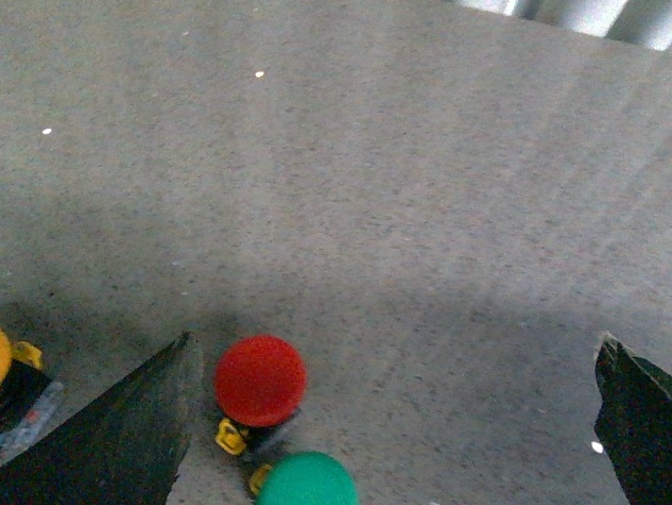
is there a red button here
Yes or no?
Answer: Yes
In three-dimensional space, how far apart are pixel 496,150 and the counter located at 452,168? No need to be exact.
Answer: 5 centimetres
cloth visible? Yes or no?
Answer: No
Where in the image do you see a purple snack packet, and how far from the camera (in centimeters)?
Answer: Not in the image
How far would I have to move to get from pixel 453,477 to pixel 260,150 in a straight line? No need to be exact.
Answer: 25 centimetres
